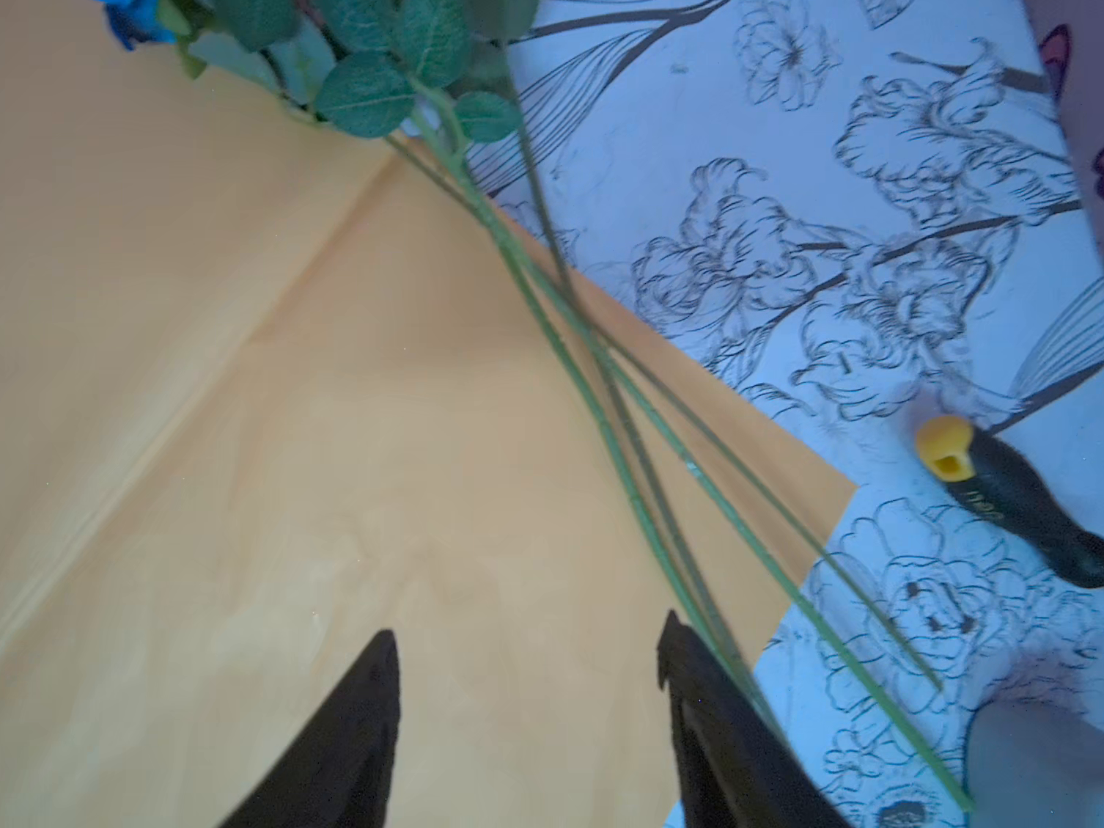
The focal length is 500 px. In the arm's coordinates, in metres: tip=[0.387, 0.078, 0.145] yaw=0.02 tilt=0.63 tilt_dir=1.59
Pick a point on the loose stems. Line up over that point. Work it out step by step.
Loose stems: at (602, 405)
Spot straight below the gripper: (525, 544)
Gap right in the picture ≈ 0.037 m
Gap up in the picture ≈ 0.059 m
Picture right, in the arm's axes = (cos(yaw), sin(yaw)) = (cos(0.02), sin(0.02)) = (1.000, 0.020)
Picture up, in the arm's axes = (-sin(yaw), cos(yaw)) = (-0.020, 1.000)
Move = gap right × picture right + gap up × picture up = 0.037 × (1.000, 0.020) + 0.059 × (-0.020, 1.000) = (0.036, 0.060) m
Goal = tip + move = (0.387, 0.078) + (0.036, 0.060) = (0.423, 0.138) m
Distance to move = √(0.036² + 0.060²) = 0.070 m
Lined up to begin with (within 0.02 m)? 0.070 ≥ 0.02, so no
